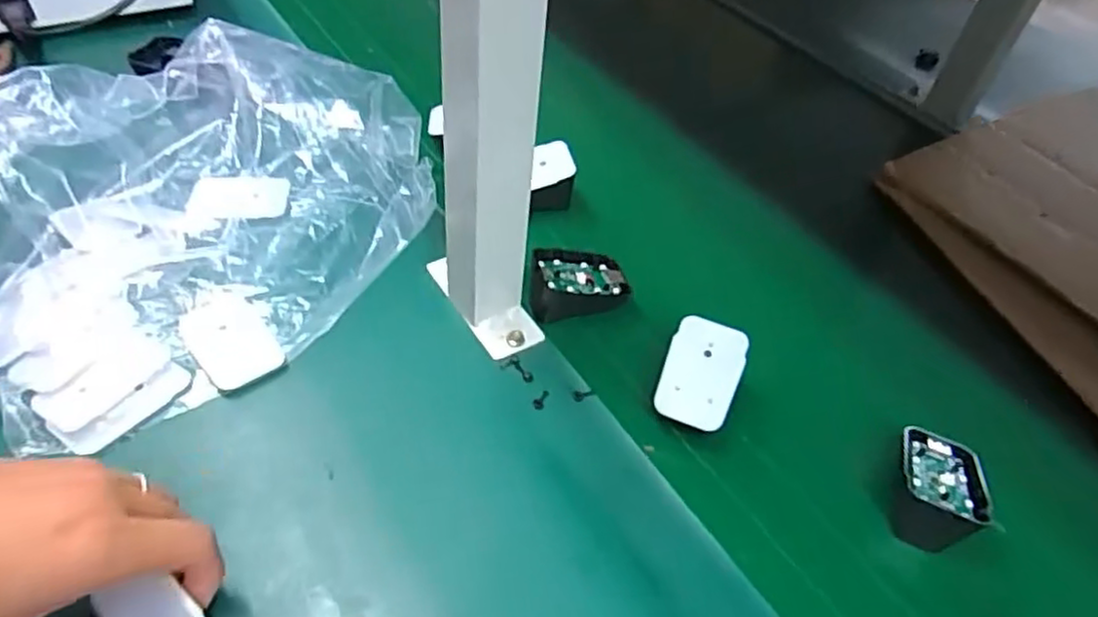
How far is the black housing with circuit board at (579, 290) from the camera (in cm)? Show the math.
Opposite edges: (528, 286), (630, 286)
Real size ≈ 7.1 cm
Apparent size = 630 − 528 = 102 px
Focal length ≈ 700 px
Depth = focal length × real size ÷ apparent size = 700 × 7.1 ÷ 102 = 48.7 cm
